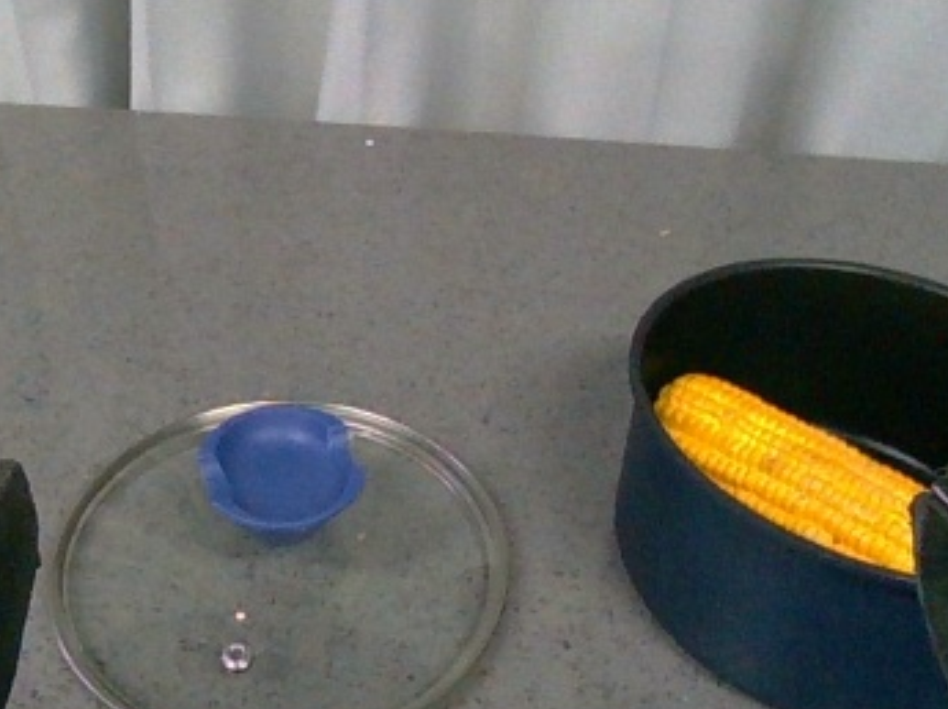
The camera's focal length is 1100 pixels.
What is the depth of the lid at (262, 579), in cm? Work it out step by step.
Actual span ≈ 16.5 cm
Edge pixels: (56, 579), (506, 579)
Span in pixels = 506 − 56 = 450 px
Distance = focal length × actual span / span in pixels = 1100 × 16.5 / 450 = 40.3 cm
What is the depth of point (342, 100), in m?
0.735
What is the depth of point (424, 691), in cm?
36.4
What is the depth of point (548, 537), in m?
0.427
